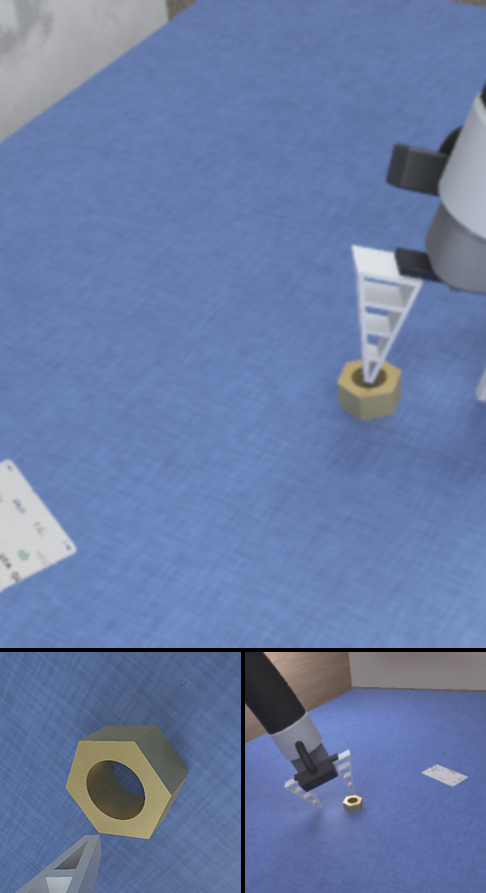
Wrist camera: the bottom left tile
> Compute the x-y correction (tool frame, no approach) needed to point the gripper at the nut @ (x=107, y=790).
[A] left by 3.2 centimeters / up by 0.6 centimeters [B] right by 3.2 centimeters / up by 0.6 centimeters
[A]
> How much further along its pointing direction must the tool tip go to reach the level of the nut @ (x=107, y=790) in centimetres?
2.1 centimeters
